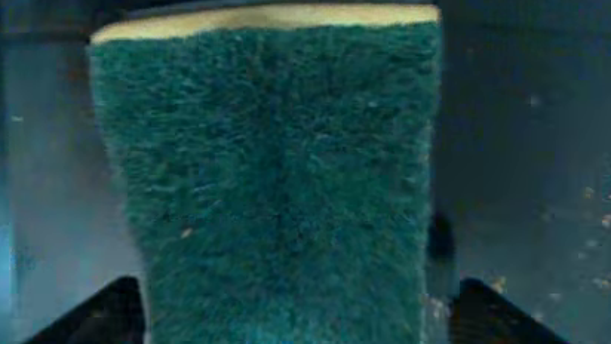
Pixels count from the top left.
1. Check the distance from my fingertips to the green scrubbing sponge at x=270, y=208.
~2.6 centimeters
